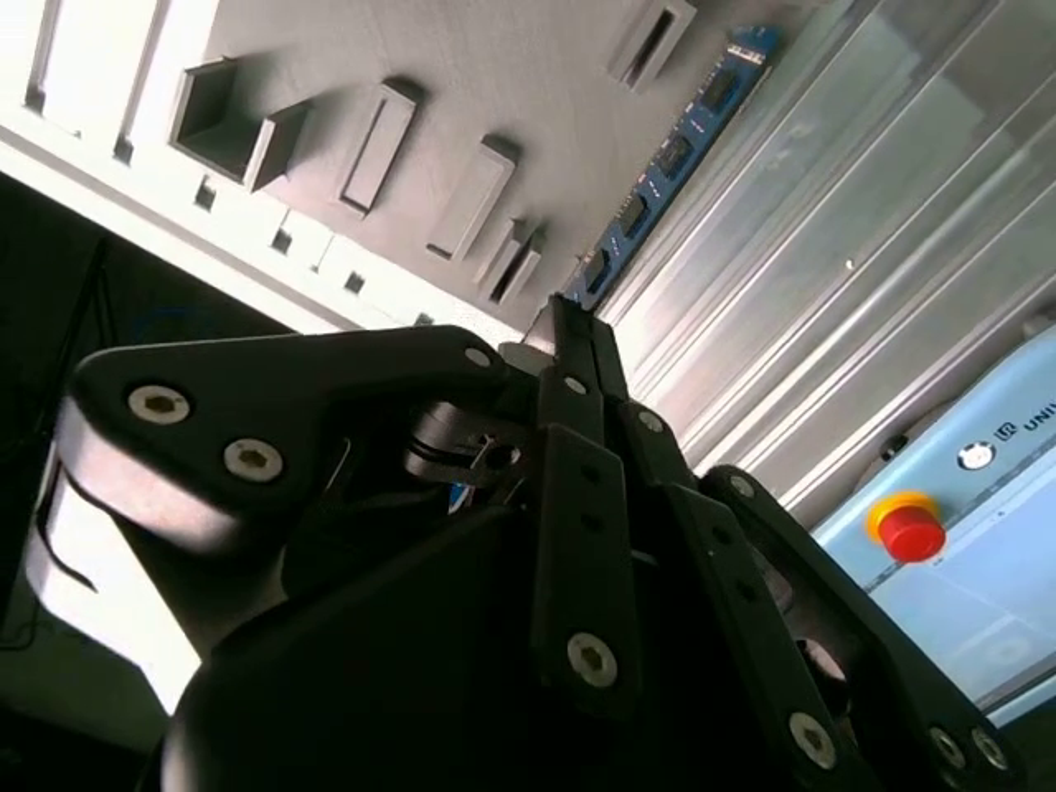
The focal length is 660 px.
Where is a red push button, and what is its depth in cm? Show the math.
Pixel: (911, 532)
Opposite edges: (894, 508), (928, 559)
Size in pixels = √((928 - 894)² + (559 - 508)²) = 61 px
True size ≈ 3.1 cm
Distance = focal length × true size / size in pixels = 660 × 3.1 / 61 = 33.5 cm
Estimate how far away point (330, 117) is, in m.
0.28
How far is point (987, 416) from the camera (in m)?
0.31
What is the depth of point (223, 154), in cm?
26.9
